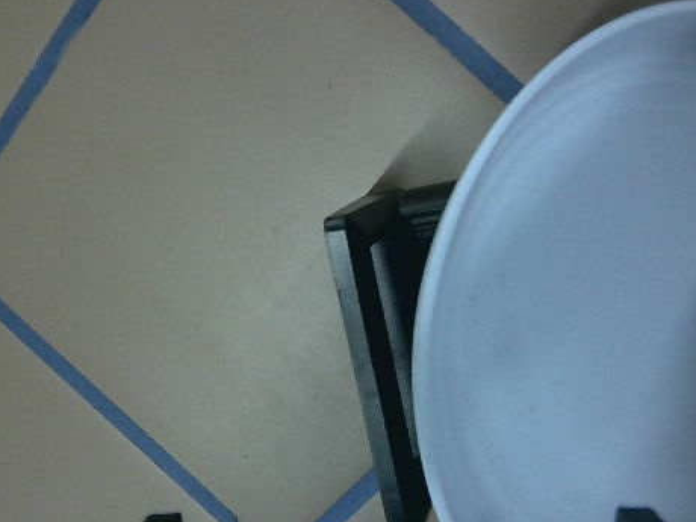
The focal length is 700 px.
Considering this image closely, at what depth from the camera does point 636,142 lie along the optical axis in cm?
21.9

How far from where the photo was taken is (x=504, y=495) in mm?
220

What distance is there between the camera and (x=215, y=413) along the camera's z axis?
0.331 m

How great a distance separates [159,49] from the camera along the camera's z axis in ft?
0.984

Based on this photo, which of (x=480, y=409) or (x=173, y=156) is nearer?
(x=480, y=409)

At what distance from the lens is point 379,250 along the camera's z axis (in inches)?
9.45

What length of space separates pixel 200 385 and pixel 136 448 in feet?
0.167

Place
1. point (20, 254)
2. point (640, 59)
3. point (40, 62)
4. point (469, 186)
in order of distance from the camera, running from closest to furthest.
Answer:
point (469, 186)
point (640, 59)
point (40, 62)
point (20, 254)

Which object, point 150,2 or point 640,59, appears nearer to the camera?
point 640,59

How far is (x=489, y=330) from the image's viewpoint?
0.718 ft

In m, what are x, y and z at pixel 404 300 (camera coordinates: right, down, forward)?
(0.021, 0.014, 0.255)

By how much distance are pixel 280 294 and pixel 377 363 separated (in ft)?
0.323

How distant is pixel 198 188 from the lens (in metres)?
0.309

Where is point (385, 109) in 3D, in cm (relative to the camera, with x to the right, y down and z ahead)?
(1.5, -6.1, 28.6)

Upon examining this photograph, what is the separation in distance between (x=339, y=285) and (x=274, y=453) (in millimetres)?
140

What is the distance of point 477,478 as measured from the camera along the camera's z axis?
214 mm

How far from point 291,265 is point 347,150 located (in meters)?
0.056

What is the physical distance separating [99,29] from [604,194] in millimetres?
219

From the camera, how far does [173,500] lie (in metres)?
0.345

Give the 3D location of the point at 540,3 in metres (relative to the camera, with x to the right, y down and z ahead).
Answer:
(0.072, -0.097, 0.266)

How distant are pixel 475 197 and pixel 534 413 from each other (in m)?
0.085

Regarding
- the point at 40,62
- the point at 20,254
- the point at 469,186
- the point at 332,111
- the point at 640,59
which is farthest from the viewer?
the point at 20,254

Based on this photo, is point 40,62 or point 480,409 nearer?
point 480,409
